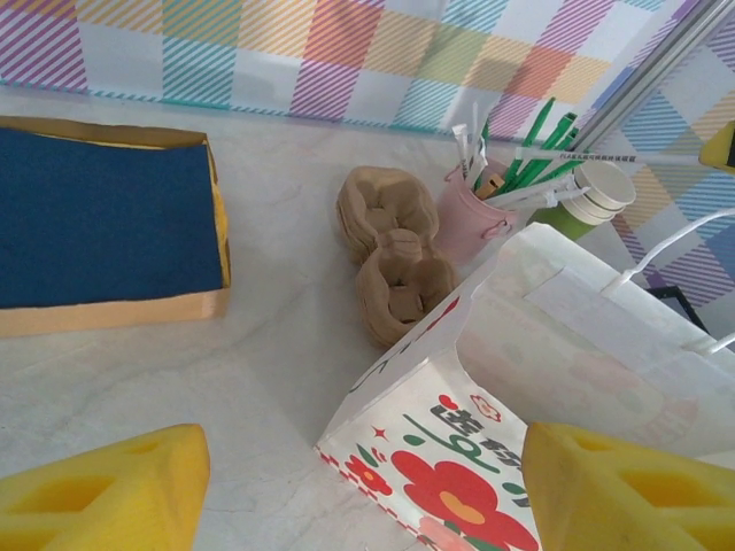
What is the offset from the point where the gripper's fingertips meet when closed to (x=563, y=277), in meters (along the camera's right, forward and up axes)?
(0.128, 0.193, 0.035)

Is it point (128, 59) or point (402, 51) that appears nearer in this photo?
point (128, 59)

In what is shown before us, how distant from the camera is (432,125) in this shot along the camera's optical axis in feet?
2.558

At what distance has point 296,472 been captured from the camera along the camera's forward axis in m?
0.404

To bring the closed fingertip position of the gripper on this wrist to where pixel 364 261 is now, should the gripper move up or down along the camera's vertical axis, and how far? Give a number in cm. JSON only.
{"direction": "up", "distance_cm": 5.3}

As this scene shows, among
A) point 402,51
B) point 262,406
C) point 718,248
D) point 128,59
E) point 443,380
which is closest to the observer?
point 443,380

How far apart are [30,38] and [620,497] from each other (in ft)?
2.208

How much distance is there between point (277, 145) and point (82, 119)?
233 millimetres

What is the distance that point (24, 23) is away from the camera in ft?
1.610

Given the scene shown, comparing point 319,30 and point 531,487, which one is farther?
point 319,30

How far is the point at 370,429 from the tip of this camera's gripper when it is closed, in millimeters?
235

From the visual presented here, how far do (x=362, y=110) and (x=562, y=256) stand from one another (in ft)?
1.702

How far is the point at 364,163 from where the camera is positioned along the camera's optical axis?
2.163 feet

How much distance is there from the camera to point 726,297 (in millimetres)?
709

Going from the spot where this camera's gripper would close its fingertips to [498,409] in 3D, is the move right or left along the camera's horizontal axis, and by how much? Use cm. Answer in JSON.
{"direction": "right", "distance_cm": 6.1}

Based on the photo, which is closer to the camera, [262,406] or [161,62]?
[262,406]

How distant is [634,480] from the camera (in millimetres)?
69

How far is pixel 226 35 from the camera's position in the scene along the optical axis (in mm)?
558

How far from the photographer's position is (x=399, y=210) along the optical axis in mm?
551

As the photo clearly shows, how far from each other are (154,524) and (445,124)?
2.616 feet

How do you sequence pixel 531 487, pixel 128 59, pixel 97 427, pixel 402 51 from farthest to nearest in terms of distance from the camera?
1. pixel 402 51
2. pixel 128 59
3. pixel 97 427
4. pixel 531 487

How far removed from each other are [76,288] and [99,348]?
0.188ft

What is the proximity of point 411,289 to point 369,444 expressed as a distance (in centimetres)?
21.1

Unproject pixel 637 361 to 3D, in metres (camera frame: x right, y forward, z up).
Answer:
(0.189, 0.306, -0.058)

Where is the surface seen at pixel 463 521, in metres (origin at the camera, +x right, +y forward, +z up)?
(0.072, 0.314, -0.172)

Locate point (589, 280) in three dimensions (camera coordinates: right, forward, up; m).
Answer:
(0.142, 0.279, -0.002)

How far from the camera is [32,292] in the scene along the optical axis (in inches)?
14.67
